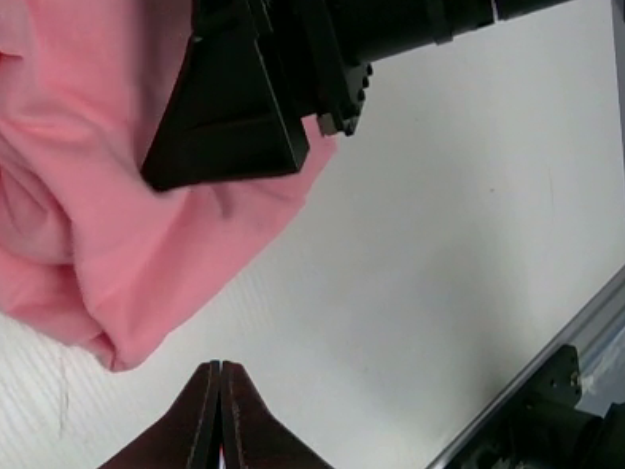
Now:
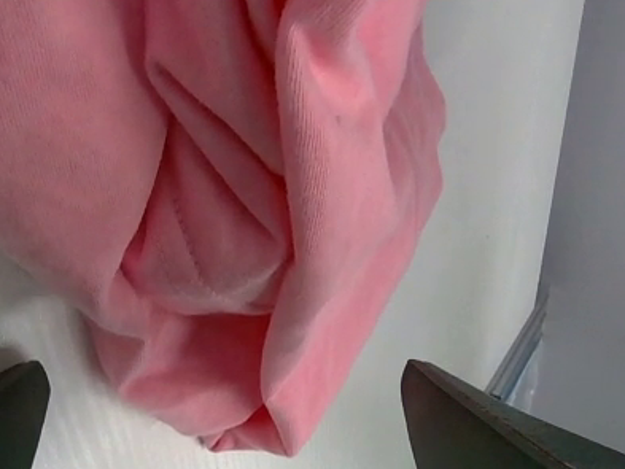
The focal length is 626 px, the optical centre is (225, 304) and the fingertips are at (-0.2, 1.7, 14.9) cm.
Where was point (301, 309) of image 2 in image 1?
[79, 251]
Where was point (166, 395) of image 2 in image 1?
[42, 315]
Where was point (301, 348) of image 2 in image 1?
[90, 278]
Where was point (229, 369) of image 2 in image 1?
[77, 300]
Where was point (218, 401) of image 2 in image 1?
[75, 320]
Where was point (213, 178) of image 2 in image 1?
[14, 180]
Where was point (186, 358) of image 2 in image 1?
[57, 295]
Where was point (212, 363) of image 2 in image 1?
[69, 297]
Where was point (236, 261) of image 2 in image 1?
[30, 221]
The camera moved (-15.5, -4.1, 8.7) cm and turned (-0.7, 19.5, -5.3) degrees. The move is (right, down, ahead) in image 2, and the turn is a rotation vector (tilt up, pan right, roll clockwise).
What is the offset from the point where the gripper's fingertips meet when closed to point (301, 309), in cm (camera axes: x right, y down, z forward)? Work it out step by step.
Same point in image 1: (79, 251)
Lens distortion: small
Corrected for the turn = (79, 251) rotated by (0.7, -19.5, 5.3) degrees = (-169, 208)
Shift in x = -169 − 301 = -470 px
Pixels from centre = -169 − 225 = -394 px
Depth = (focal length × move right − pixels from centre × move ahead) ÷ shift = (626 × (-15.5) − (-394) × 8.7) ÷ (-470) = (-9703 − (-3427.8)) ÷ (-470) = -6275.2 ÷ (-470) = 13.4 cm
Right of the camera = (x − centre x) × depth ÷ focal length = (301 − 225) × 13.4 ÷ 626 = 1.6 cm
Down from the camera = (y − centre y) × depth ÷ focal length = (309 − 304) × 13.4 ÷ 626 = 0.1 cm
Offset = (right, down, depth) − fingertips = (1.6, 0.1, 13.4) − (-0.2, 1.7, 14.9) = (1.8, -1.6, -1.5) cm
Between the fingers? no
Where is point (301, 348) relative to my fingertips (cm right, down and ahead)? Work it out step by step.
Same point in image 1: (90, 278)
Lens distortion: small
Corrected for the turn = (90, 278) rotated by (0.7, -19.5, 5.3) degrees = (-157, 241)
Shift in x = -157 − 301 = -458 px
Pixels from centre = -157 − 225 = -382 px
Depth = (focal length × move right − pixels from centre × move ahead) ÷ shift = (626 × (-15.5) − (-382) × 8.7) ÷ (-458) = (-9703 − (-3323.4)) ÷ (-458) = -6379.6 ÷ (-458) = 13.9 cm
Right of the camera = (x − centre x) × depth ÷ focal length = (301 − 225) × 13.9 ÷ 626 = 1.7 cm
Down from the camera = (y − centre y) × depth ÷ focal length = (348 − 304) × 13.9 ÷ 626 = 1.0 cm
Offset = (right, down, depth) − fingertips = (1.7, 1.0, 13.9) − (-0.2, 1.7, 14.9) = (1.9, -0.7, -1.0) cm
Between the fingers? maybe
